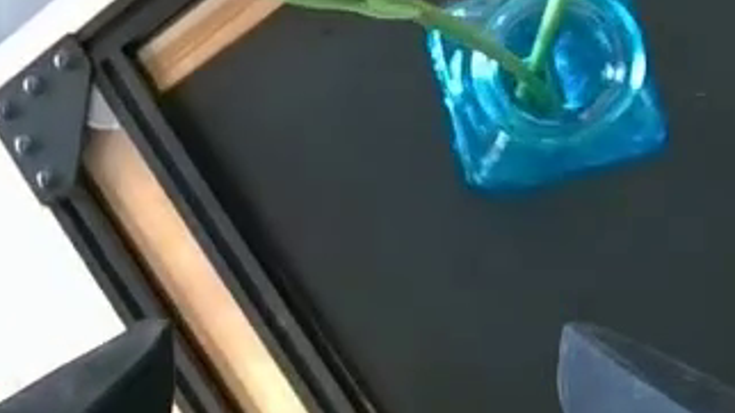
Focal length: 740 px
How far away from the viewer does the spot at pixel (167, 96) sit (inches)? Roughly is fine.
14
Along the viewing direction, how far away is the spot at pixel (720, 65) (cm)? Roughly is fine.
32
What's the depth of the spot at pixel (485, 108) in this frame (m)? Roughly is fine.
0.25
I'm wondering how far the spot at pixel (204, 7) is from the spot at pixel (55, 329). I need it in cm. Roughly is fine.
18
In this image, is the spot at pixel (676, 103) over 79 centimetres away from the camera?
No
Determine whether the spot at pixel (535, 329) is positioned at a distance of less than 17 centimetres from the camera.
No
